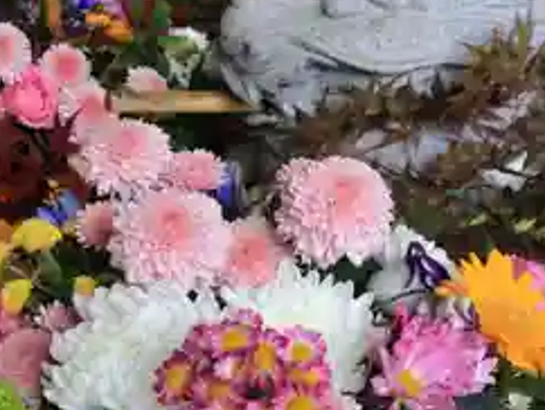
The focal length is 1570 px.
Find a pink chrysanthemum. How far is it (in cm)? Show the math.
Position in the image: (431, 366)
Edges: (372, 386), (487, 348)
Span in the image = sqrt((487 - 372)^2 + (386 - 348)^2) = 121 px
Actual span ≈ 7.0 cm
Distance = focal length * actual span / span in the image = 1570 * 7.0 / 121 = 90.8 cm
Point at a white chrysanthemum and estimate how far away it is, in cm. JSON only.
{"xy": [122, 359], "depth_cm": 88.8}
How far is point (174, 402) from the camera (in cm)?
86.5
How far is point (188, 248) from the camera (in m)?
0.95
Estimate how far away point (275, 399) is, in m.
0.85
